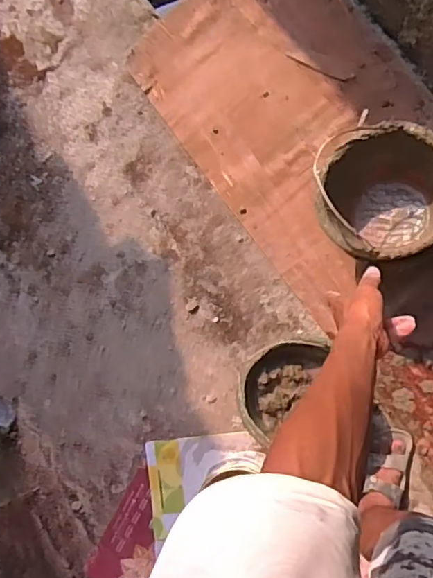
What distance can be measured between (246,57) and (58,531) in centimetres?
119.1

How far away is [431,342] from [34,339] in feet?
3.062

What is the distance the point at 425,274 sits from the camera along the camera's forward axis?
1.152 metres

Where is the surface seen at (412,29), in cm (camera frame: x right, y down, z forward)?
(39.3, -51.6, 110.9)

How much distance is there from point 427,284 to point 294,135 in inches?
17.43

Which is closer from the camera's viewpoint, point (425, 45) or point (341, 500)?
point (341, 500)

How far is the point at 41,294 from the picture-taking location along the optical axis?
1.331m

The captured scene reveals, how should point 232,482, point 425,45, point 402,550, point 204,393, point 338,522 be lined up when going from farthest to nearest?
point 204,393
point 425,45
point 402,550
point 232,482
point 338,522

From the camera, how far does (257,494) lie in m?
0.363

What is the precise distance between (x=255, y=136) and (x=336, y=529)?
3.437 ft

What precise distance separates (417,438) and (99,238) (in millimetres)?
871

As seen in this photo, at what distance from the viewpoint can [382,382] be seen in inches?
45.78

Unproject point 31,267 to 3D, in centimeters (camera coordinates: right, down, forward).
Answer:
(-45.8, -5.0, 133.2)

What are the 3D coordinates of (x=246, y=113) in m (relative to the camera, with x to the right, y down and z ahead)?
(0.070, -0.396, 1.249)

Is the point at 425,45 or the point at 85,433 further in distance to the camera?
the point at 85,433

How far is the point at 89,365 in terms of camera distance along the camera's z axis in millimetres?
1311

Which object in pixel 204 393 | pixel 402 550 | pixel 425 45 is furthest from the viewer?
pixel 204 393

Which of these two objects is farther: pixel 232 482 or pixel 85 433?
pixel 85 433

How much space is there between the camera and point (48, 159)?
135.7 centimetres

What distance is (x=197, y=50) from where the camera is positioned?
49.91 inches

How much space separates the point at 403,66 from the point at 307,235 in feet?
1.324

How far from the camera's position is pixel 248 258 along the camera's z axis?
1.259 meters

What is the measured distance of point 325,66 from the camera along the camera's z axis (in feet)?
3.971
